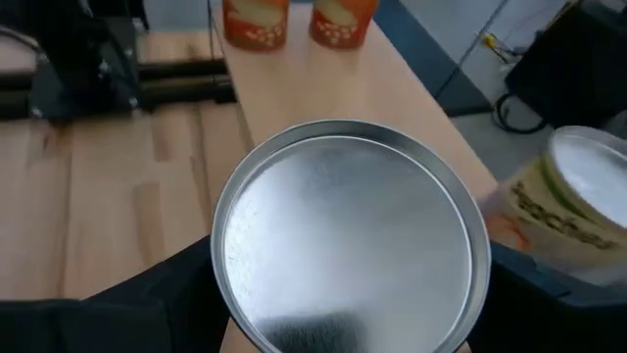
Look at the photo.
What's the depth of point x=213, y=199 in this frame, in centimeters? ~38.3 centimeters.
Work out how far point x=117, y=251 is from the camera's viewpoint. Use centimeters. ~33.0 centimeters.
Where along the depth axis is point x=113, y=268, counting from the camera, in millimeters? ~320 millimeters.
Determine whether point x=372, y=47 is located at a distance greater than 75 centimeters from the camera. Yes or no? No.
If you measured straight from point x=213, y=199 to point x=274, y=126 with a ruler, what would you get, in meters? ~0.162 meters.
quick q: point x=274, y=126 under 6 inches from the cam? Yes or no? No.
